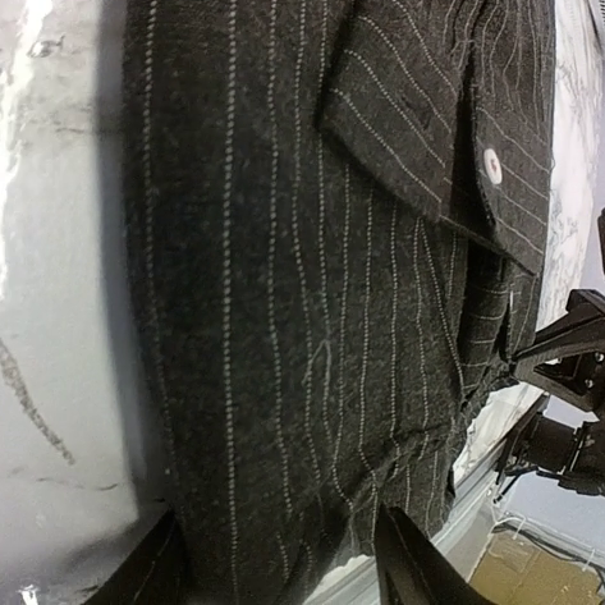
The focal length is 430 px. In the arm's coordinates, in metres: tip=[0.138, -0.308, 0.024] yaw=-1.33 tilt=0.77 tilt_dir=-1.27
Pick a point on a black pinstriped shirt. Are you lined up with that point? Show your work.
Black pinstriped shirt: at (338, 265)
Spot straight below the gripper: (277, 526)
Error right in the image ≈ 0.026 m
Error up in the image ≈ 0.057 m
Image right, in the arm's axes = (cos(yaw), sin(yaw)) = (cos(-1.33), sin(-1.33)) = (0.238, -0.971)
Image up, in the arm's axes = (-sin(yaw), cos(yaw)) = (0.971, 0.238)
Move = error right * image right + error up * image up = 0.026 * (0.238, -0.971) + 0.057 * (0.971, 0.238) = (0.062, -0.012) m
Target = tip + move = (0.138, -0.308) + (0.062, -0.012) = (0.200, -0.320) m
Length of the move = sqrt(0.062^2 + (-0.012)^2) = 0.063 m
Lined up (within 0.02 m)? 0.063 >= 0.02, so no
